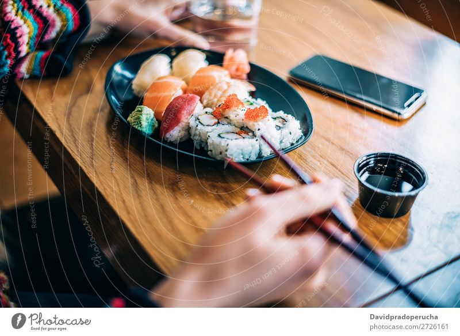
Query: For the pair of chopsticks at pixel (338, 218) and the black smartphone at pixel (359, 87), which is farther from the camera?
Result: black smartphone
Query: Please tell me whether the plastic soy sauce cup at pixel (388, 183) or the black plate at pixel (257, 78) is farther from the camera.
Result: black plate
Query: the depth at the sushi platter at pixel (207, 104) in cm?
Result: 63.0
Query: Give the depth of the spot at pixel (306, 36) relative to the camera. (in cm)
Result: 81.8
Query: depth of the spot at pixel (104, 212)
(in cm)
Result: 56.1
Query: Tell me how far into the scene the spot at pixel (370, 178) sits, measured from the camera. (in cm)
Result: 54.3
Query: Distance of the spot at pixel (392, 68) from the lens in cm?
Result: 74.4
Query: Estimate the true distance between the sushi platter at pixel (207, 104) and the pair of chopsticks at pixel (338, 218). (in cm)
Result: 18.6
